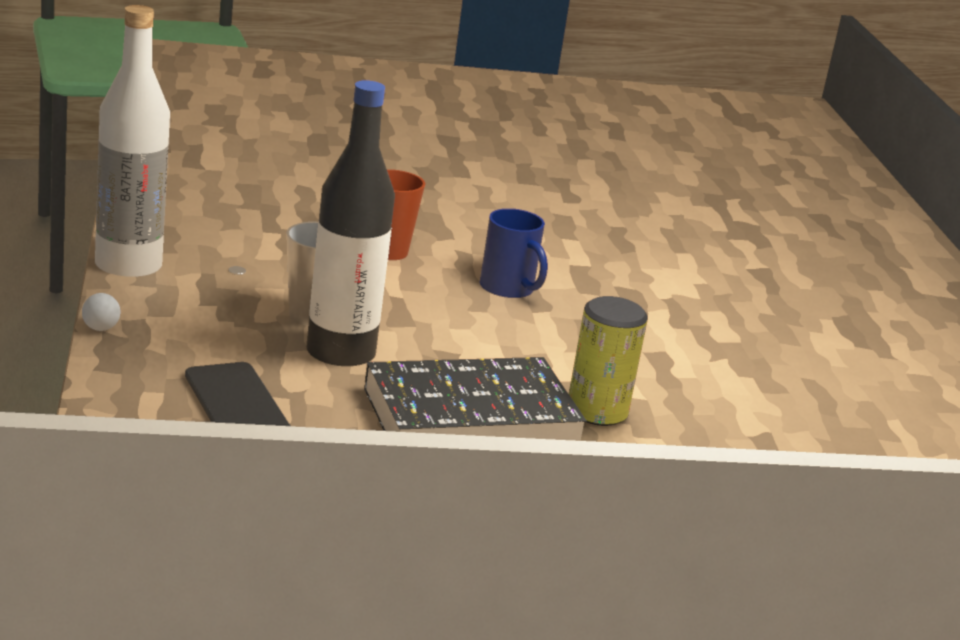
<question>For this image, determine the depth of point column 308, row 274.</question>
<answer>Looks like 179 cm.</answer>
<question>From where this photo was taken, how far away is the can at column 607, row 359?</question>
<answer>Somewhere near 168 cm.</answer>
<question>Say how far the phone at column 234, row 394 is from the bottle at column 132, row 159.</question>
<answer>It's about 32 cm.</answer>
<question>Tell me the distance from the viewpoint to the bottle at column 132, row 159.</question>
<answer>I'd estimate 181 cm.</answer>
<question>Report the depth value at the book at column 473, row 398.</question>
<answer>About 167 cm.</answer>
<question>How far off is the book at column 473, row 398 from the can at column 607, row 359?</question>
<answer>14 cm</answer>
